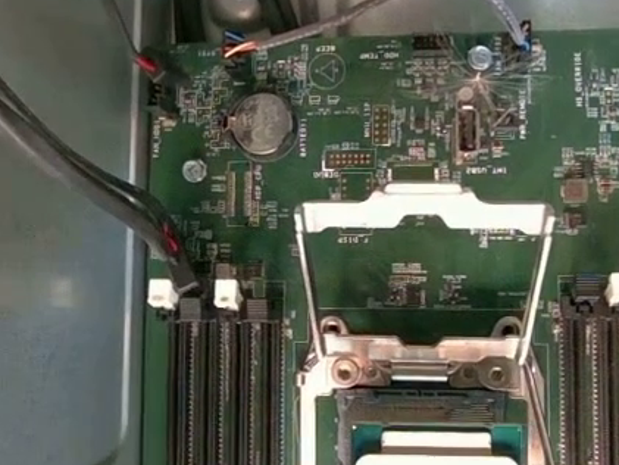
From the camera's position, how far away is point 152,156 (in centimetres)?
19.1

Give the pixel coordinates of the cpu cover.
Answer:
[425, 208]

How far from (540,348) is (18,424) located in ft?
0.468

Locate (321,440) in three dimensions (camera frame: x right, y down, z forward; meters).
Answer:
(0.004, 0.064, 0.179)

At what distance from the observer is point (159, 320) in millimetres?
185

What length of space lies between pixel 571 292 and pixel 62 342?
144 millimetres

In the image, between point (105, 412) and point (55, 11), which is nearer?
point (55, 11)

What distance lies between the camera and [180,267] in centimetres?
17.1

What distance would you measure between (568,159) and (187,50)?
0.415 feet

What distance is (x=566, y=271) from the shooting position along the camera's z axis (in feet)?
0.566

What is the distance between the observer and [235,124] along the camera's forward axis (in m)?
0.183

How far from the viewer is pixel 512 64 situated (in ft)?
0.567

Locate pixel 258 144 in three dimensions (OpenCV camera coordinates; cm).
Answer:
(-1.5, -2.7, 18.1)

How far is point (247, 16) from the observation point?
0.686 feet

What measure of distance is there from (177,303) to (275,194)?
0.045m

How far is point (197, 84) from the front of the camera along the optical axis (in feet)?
0.626

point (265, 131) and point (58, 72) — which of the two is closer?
point (58, 72)
